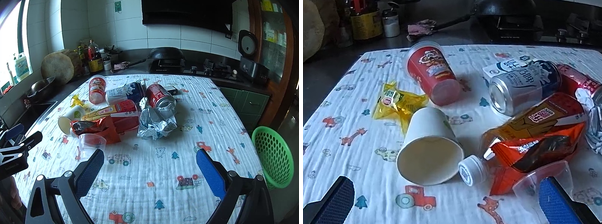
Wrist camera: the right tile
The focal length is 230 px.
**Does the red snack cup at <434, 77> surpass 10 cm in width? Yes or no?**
no

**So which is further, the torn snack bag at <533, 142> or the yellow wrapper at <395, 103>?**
the yellow wrapper

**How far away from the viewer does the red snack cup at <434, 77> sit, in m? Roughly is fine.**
0.37 m

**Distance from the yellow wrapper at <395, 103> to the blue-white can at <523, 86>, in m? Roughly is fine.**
0.19 m

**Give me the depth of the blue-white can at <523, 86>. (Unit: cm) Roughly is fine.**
31 cm

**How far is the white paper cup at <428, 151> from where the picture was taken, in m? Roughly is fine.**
0.24 m

